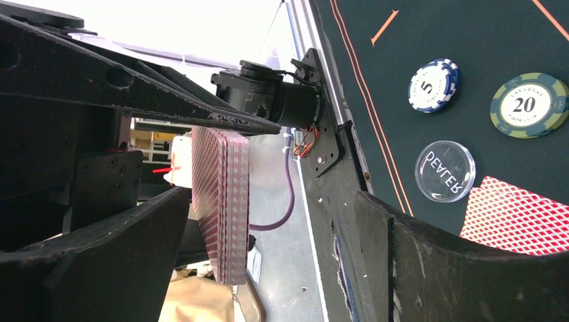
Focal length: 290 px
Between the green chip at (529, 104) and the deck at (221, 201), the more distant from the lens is the green chip.
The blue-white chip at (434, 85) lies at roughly 234 millimetres from the camera.
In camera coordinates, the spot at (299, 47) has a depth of 504 millimetres.
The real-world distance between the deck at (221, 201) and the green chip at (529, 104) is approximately 195 millimetres.
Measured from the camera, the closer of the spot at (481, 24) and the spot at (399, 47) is the spot at (481, 24).
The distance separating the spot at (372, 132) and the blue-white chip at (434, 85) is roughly 92 millimetres.
